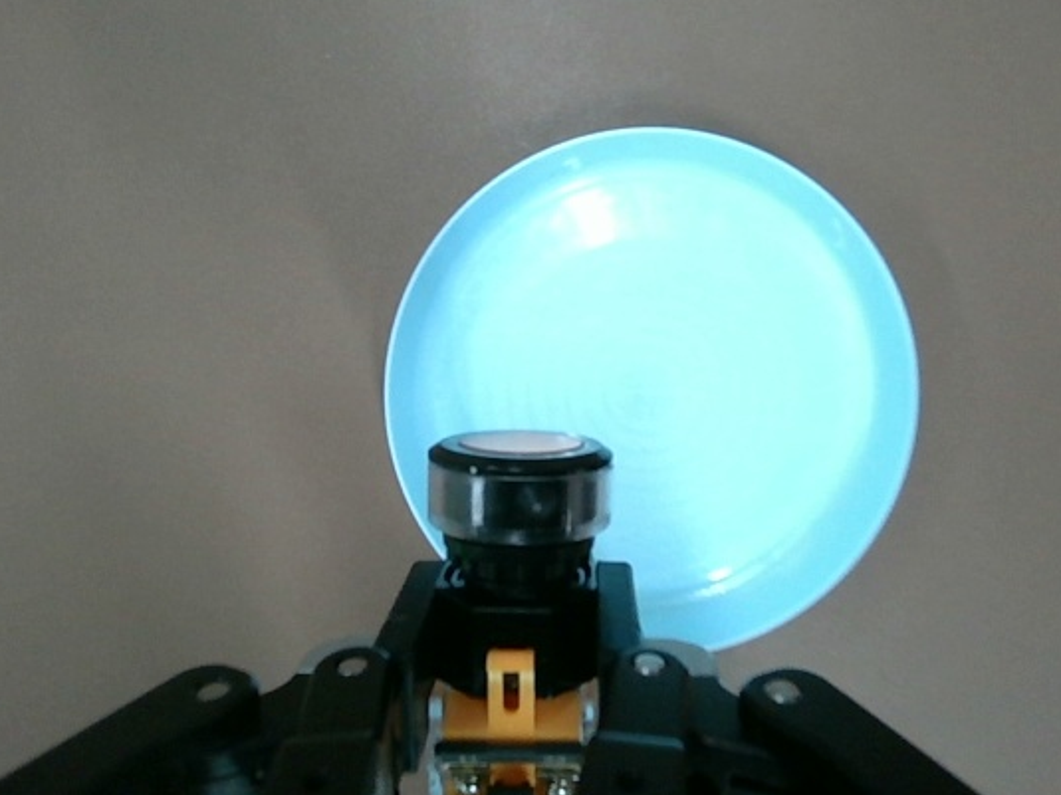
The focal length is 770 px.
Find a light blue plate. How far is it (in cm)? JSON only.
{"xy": [651, 290], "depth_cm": 27.9}
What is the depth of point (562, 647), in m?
0.133
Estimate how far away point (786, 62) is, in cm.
28.0
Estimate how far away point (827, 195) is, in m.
0.263
